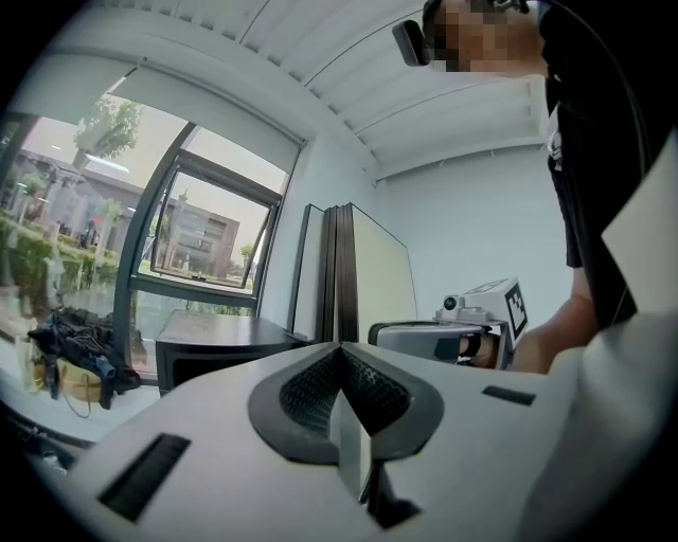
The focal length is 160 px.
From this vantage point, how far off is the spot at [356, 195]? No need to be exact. Around 150 centimeters.
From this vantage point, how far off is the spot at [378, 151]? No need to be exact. Around 159 centimeters.
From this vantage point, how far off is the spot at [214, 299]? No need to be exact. Around 90 centimeters.
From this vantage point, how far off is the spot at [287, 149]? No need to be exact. Around 118 centimeters.
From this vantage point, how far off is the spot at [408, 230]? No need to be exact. Around 151 centimeters.
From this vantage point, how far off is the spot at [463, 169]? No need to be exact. Around 120 centimeters.
